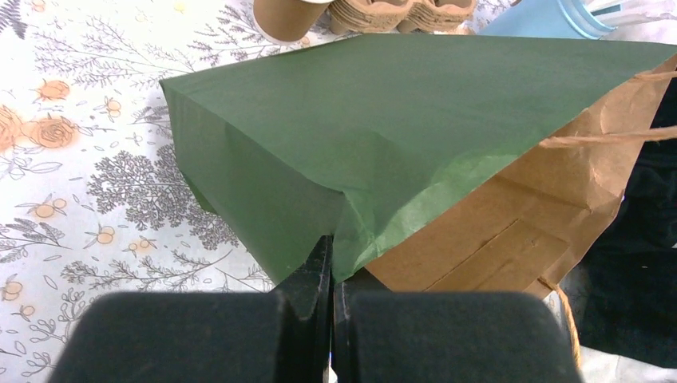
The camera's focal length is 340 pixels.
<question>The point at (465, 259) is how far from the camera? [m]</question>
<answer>Roughly 0.232 m.</answer>
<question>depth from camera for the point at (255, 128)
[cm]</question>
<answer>The camera is 16.0 cm from the point at (255, 128).</answer>
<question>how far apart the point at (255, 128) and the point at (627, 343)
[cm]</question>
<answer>About 54.1 cm apart.</answer>
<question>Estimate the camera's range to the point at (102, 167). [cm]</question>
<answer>Its depth is about 29.8 cm.</answer>
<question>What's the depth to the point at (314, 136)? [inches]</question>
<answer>5.7 in or so.</answer>
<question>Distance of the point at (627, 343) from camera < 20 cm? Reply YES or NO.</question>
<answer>NO</answer>
